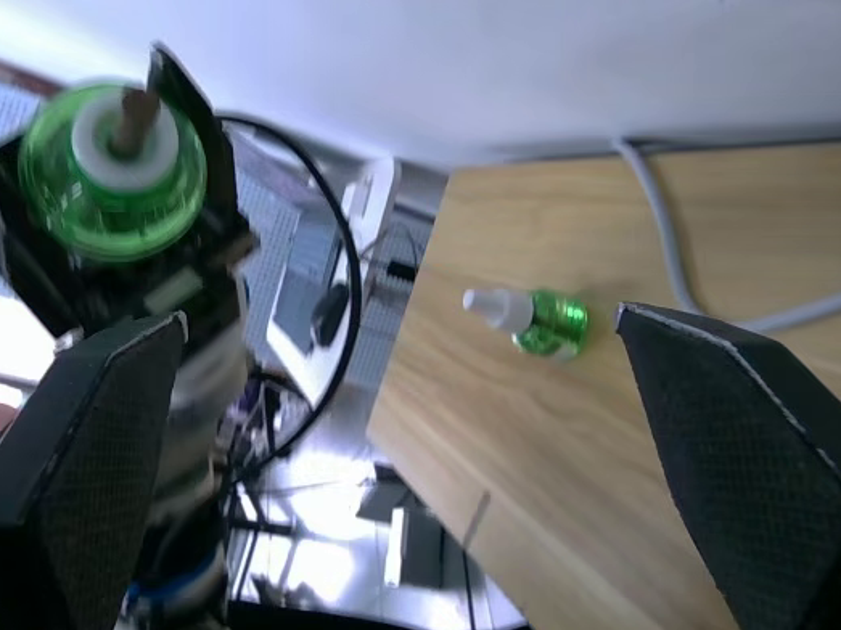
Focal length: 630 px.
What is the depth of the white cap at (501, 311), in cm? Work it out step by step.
True size ≈ 4.4 cm
Edge pixels: (466, 309), (533, 313)
Size in the image = √((533 - 466)² + (313 - 309)²) = 67 px
Distance = focal length × true size / size in the image = 630 × 4.4 / 67 = 41.4 cm
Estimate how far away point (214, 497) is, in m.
0.31
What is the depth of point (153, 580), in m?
0.30
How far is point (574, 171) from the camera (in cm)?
46.8
